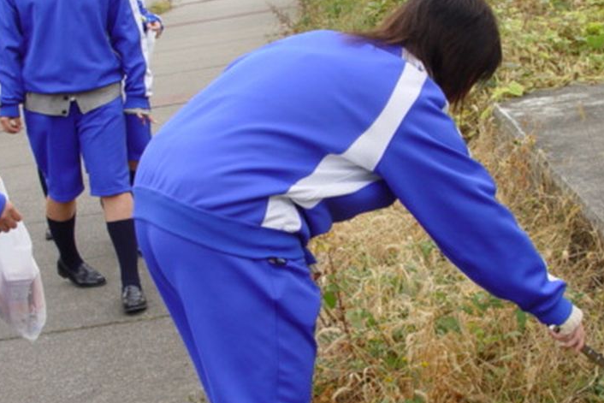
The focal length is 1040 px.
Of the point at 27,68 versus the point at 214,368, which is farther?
the point at 27,68

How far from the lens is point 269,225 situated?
217 cm

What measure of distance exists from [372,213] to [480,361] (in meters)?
2.05

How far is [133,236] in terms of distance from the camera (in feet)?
16.2

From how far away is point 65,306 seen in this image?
5.14 meters

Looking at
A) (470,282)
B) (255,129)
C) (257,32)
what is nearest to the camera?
(255,129)

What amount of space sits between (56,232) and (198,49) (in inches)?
397

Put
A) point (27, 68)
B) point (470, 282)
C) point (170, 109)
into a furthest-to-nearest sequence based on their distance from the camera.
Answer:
point (170, 109) > point (27, 68) > point (470, 282)

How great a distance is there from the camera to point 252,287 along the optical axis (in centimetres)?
218

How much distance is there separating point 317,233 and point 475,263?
1.17 feet

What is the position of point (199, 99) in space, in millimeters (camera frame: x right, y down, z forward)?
(-230, -229, 2346)

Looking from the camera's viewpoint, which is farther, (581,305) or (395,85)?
(581,305)

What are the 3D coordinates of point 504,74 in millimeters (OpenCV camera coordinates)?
(1278, -799, 6541)

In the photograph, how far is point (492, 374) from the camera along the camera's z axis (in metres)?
3.21

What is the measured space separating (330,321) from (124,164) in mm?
1486

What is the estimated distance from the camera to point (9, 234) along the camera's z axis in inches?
128

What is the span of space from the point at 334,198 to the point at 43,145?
2981mm

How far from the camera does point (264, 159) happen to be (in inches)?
84.8

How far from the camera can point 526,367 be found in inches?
124

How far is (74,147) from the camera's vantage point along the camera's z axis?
495 cm

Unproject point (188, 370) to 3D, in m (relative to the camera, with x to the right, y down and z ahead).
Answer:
(-0.46, 0.68, 4.24)

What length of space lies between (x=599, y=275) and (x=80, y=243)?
11.3ft

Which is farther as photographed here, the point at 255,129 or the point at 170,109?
the point at 170,109
